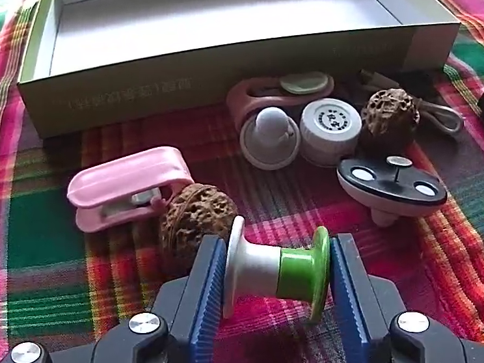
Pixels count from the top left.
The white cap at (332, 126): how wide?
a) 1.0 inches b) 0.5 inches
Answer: a
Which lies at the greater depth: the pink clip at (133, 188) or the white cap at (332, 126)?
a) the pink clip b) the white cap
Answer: b
